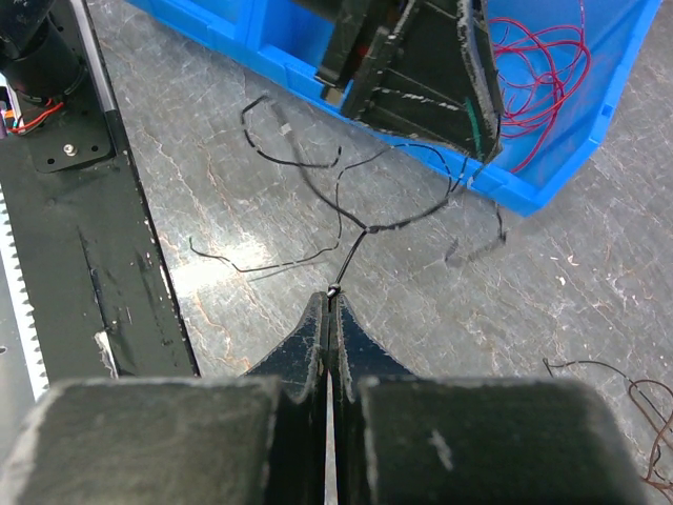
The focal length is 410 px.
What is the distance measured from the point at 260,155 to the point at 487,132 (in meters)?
0.255

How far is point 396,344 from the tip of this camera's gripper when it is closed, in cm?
24.1

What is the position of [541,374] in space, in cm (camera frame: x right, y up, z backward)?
(19.1, -11.2, -37.8)

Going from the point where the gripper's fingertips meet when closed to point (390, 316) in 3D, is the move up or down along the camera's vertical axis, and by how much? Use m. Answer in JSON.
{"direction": "down", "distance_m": 0.040}

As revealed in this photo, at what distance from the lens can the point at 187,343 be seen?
35.9 cm

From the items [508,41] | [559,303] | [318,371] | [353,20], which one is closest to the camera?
[318,371]

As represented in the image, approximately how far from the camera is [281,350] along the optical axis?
9.4 centimetres

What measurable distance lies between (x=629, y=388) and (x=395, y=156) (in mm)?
313

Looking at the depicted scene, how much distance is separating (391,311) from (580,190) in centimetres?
24.2

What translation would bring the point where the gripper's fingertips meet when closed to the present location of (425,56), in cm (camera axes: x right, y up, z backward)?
(4.2, 10.4, -2.9)

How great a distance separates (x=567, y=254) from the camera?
0.408 metres

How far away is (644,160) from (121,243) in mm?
543

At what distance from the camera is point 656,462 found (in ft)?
1.208

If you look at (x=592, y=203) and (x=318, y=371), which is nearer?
(x=318, y=371)

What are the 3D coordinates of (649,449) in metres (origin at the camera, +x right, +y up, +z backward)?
(0.286, -0.179, -0.370)

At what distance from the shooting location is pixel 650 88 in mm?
465

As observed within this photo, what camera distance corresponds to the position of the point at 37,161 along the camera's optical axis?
37.6cm

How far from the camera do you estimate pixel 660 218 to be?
426mm

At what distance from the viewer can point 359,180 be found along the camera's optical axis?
0.408 meters

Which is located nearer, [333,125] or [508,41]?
[333,125]

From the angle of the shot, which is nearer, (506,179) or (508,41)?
(506,179)

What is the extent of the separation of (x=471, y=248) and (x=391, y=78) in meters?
0.249

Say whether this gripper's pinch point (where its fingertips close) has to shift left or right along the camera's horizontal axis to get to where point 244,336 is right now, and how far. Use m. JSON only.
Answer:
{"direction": "left", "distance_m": 0.078}

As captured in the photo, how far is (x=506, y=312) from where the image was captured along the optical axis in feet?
1.276

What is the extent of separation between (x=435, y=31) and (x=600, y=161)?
0.362 meters

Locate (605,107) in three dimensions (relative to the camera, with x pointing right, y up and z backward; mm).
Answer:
(214, 115, -321)

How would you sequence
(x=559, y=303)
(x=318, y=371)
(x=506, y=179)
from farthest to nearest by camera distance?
(x=559, y=303) > (x=506, y=179) > (x=318, y=371)
